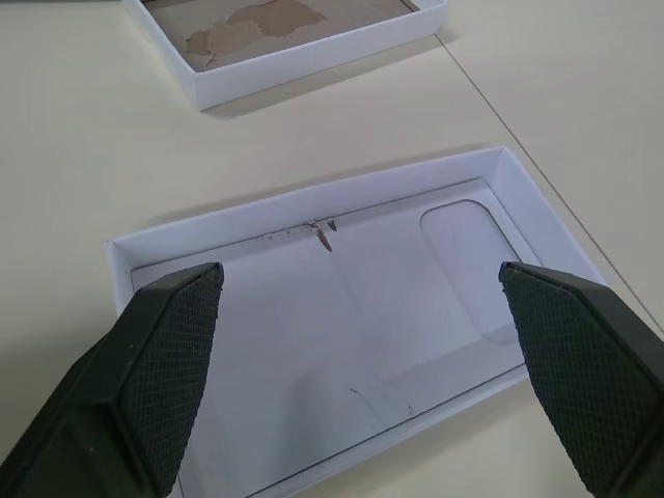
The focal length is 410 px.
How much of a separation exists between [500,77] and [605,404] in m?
0.246

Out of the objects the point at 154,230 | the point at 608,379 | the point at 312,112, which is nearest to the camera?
the point at 608,379

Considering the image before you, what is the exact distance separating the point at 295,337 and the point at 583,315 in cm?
10.8

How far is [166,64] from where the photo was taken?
0.703 feet

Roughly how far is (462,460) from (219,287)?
109 mm

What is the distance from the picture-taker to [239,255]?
0.171 meters

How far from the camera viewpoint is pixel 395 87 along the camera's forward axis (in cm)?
23.8

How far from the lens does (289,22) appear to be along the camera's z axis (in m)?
0.250

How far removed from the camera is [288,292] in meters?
0.167

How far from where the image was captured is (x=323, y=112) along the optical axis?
8.61 inches

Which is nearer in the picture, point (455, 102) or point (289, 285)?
point (289, 285)

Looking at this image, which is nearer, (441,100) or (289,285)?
(289,285)

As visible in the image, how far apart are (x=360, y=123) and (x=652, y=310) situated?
0.169m

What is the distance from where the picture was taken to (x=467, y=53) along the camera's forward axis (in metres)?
0.265

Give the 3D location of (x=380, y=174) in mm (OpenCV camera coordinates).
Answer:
(25, -34, 189)

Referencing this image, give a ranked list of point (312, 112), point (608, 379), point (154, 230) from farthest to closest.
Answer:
point (312, 112), point (154, 230), point (608, 379)

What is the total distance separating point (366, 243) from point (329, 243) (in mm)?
17

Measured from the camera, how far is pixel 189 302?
0.259 feet

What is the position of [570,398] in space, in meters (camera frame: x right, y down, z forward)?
(0.044, 0.027, 0.073)

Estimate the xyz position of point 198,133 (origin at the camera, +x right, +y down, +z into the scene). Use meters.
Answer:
(-0.062, -0.056, 0.198)

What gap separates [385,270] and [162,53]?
0.164m

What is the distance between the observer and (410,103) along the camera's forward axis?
234 mm

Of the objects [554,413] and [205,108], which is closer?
[554,413]
